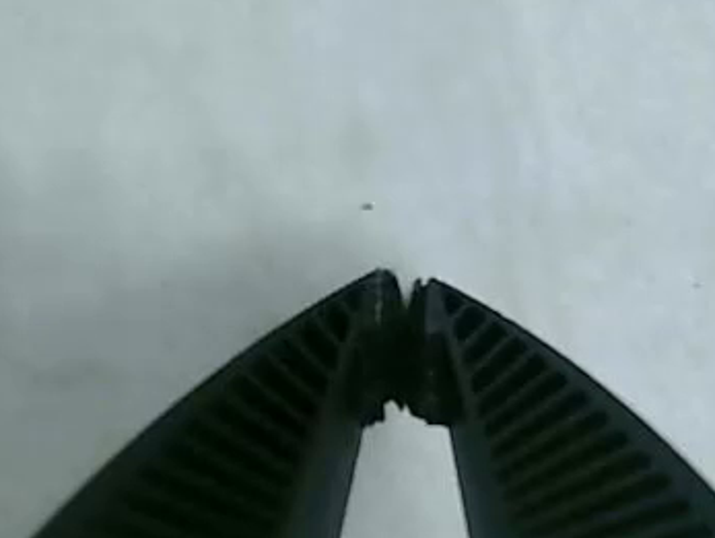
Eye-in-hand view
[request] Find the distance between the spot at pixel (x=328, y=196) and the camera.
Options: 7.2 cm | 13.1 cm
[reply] 13.1 cm
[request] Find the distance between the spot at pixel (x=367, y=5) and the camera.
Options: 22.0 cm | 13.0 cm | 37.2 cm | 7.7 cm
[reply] 13.0 cm
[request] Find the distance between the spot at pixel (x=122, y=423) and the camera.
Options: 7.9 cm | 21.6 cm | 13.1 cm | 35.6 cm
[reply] 13.1 cm
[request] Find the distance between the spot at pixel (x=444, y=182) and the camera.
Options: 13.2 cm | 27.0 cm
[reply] 13.2 cm
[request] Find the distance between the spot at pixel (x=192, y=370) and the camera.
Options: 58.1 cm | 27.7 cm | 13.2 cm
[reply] 13.2 cm
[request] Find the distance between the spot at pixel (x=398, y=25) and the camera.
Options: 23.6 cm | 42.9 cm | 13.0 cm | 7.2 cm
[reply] 13.0 cm
